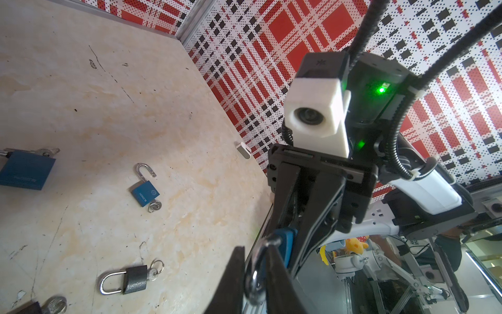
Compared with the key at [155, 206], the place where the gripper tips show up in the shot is lower.
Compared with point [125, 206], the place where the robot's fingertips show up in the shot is lower.
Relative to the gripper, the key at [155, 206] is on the left.
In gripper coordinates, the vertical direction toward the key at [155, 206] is down.
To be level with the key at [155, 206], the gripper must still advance 21 cm.
